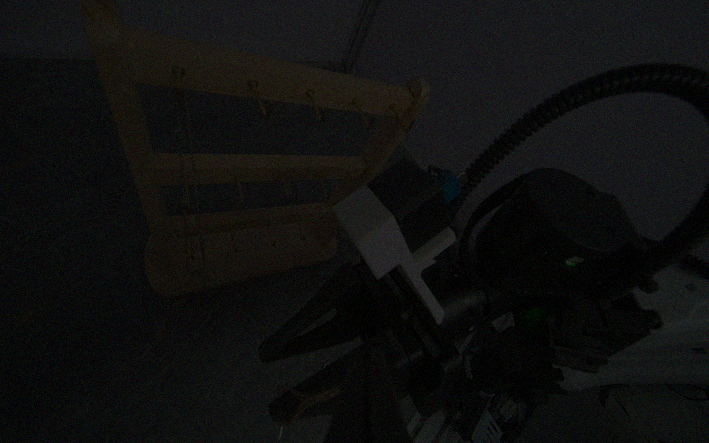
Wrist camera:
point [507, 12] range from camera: 20.2 in
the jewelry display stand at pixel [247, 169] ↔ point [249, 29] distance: 19.9 in
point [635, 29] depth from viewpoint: 16.0 in
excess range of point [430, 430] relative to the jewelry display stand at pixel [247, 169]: 5.3 in
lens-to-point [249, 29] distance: 22.5 in
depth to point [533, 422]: 17.5 in
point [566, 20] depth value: 18.0 in
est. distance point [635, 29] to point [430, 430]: 26.5 in
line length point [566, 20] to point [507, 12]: 4.2 in
